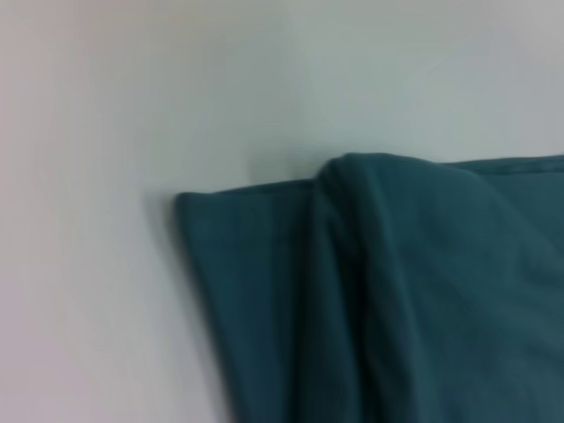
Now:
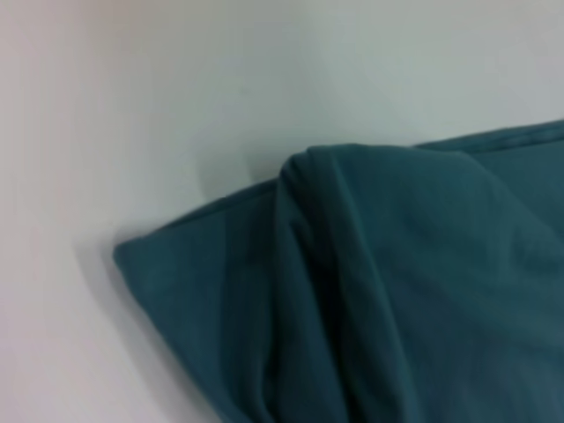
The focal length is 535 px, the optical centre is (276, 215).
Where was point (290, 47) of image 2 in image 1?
[326, 69]
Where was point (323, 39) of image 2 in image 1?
[354, 65]
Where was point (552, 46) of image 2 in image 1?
[551, 90]
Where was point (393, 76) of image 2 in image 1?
[413, 102]
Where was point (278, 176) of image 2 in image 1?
[314, 178]
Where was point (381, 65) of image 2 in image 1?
[402, 92]
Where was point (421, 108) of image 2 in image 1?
[436, 133]
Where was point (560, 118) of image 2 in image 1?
[557, 154]
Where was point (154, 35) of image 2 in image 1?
[215, 49]
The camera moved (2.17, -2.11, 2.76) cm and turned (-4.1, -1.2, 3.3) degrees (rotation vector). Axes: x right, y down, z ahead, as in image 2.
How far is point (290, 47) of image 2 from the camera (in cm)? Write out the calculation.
Same point in image 1: (326, 69)
Lens distortion: small
Without the rotation = (326, 69) rotated by (4.1, 1.2, -3.3) degrees = (329, 24)
Disparity in x = 329 − 290 = 39 px
Pixels from centre = 329 − 276 = 53 px
Depth = (focal length × move right − pixels from centre × move ahead) ÷ disparity = (535 × 2.17 − 53 × 2.76) ÷ 39 = (1160.95 − 146.28) ÷ 39 = 1014.67 ÷ 39 = 26.0 cm
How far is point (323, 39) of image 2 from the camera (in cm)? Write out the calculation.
Same point in image 1: (354, 65)
Lens distortion: small
Without the rotation = (354, 65) rotated by (4.1, 1.2, -3.3) degrees = (357, 18)
Disparity in x = 357 − 323 = 34 px
Pixels from centre = 357 − 276 = 81 px
Depth = (focal length × move right − pixels from centre × move ahead) ÷ disparity = (535 × 2.17 − 81 × 2.76) ÷ 34 = (1160.95 − 223.56) ÷ 34 = 937.39 ÷ 34 = 27.6 cm
